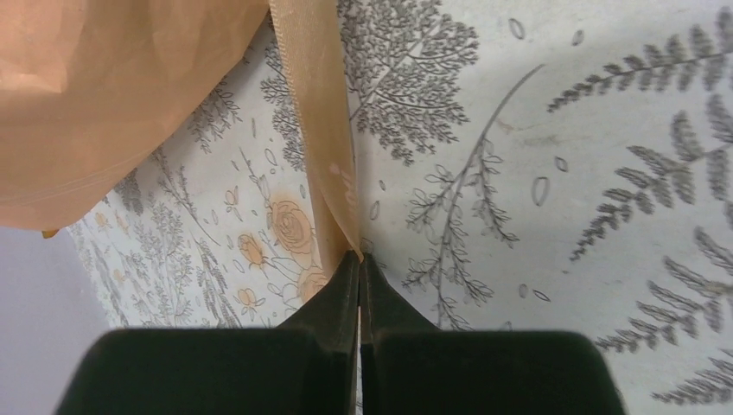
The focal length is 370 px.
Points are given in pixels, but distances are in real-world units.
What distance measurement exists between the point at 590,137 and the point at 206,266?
0.22 m

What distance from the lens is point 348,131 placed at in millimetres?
136

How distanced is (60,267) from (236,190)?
1.148 feet

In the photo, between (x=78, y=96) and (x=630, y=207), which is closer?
(x=630, y=207)

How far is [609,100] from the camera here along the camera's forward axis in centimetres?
8.9

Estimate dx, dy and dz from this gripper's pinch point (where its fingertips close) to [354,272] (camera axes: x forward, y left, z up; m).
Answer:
(-0.031, 0.002, -0.001)

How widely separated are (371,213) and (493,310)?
55 mm

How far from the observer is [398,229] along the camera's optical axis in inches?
5.43

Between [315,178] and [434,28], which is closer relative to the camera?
[434,28]

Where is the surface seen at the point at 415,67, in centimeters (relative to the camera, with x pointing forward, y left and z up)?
(11.3, -1.4, 4.4)

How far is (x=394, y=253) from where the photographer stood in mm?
143

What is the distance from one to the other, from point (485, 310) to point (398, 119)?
7.2 cm

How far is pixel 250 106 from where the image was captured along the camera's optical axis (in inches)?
6.37

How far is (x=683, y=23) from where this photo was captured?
7.7 centimetres

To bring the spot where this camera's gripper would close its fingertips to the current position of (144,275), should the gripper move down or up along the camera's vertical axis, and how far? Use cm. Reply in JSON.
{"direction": "down", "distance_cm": 3.3}

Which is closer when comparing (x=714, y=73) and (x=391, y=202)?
(x=714, y=73)

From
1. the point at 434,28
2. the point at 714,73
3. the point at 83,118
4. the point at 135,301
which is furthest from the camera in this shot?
the point at 135,301

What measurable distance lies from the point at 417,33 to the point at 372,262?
2.90 inches

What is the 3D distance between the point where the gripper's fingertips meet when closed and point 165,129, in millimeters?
99

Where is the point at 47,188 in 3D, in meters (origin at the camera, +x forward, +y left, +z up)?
(0.149, 0.130, 0.010)

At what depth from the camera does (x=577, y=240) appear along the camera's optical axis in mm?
103

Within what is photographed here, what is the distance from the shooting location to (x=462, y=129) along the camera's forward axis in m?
0.11

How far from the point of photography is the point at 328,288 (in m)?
0.10

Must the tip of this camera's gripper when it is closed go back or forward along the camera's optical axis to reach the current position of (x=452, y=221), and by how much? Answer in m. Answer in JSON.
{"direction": "back", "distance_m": 0.025}

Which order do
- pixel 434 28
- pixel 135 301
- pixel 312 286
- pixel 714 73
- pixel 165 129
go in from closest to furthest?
pixel 714 73 → pixel 434 28 → pixel 165 129 → pixel 312 286 → pixel 135 301

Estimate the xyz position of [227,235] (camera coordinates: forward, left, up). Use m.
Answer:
(0.208, 0.079, -0.013)

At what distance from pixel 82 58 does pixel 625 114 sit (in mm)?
150
